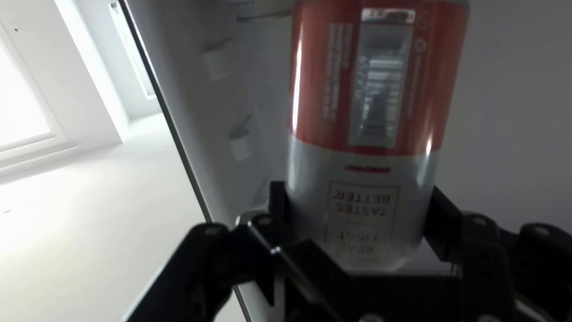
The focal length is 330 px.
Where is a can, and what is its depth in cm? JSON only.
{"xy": [376, 47], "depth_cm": 10.6}
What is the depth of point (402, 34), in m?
0.10
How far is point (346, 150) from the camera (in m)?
0.12
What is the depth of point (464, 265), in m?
0.09
